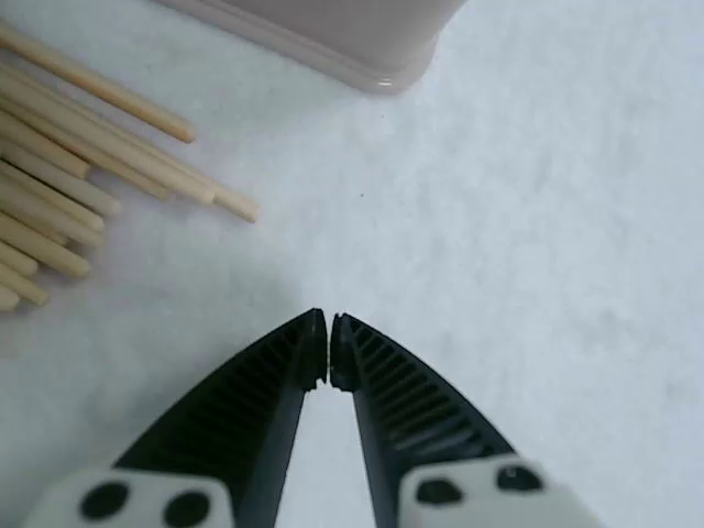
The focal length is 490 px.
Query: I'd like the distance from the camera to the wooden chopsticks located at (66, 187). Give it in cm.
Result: 14.6
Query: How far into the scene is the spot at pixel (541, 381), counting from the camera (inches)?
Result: 7.7
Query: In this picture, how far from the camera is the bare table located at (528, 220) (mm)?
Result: 201
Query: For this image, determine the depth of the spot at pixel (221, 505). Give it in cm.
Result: 7.4
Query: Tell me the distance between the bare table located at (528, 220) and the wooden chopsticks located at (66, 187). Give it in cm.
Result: 16.3
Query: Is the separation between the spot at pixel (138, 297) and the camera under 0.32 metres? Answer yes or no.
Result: yes
